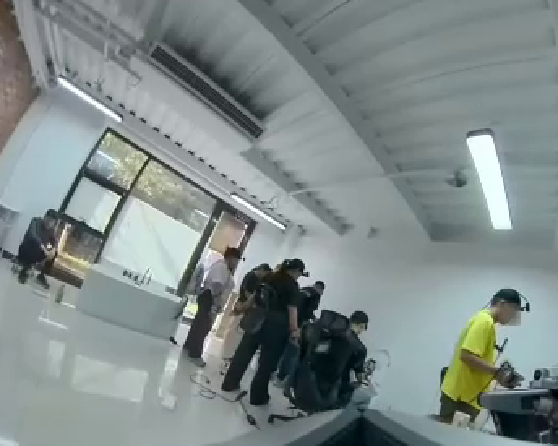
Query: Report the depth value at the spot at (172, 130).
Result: 4.204 m
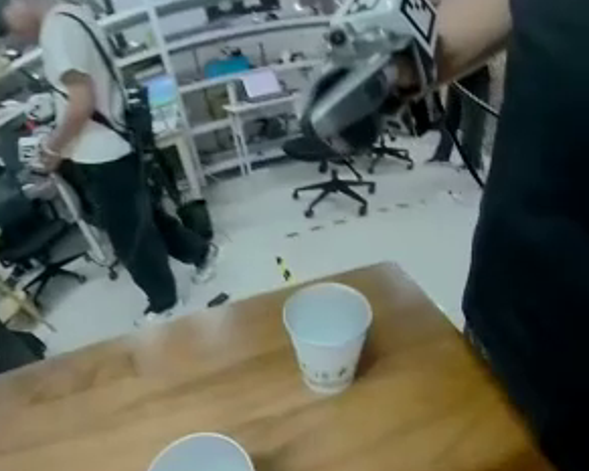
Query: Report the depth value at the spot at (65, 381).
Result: 0.303 m
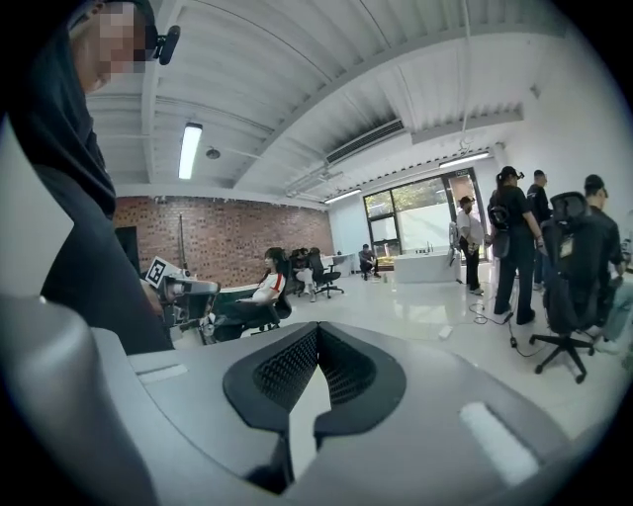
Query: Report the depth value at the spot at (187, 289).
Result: 0.248 m
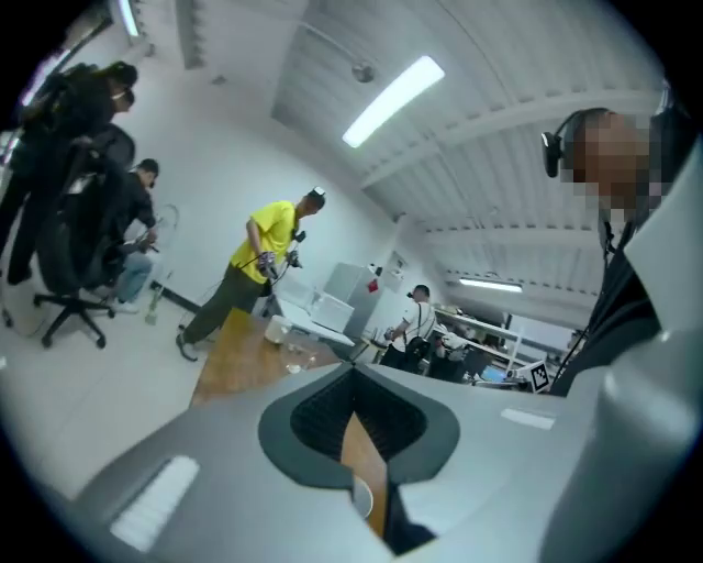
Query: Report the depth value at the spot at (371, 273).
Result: 1.990 m
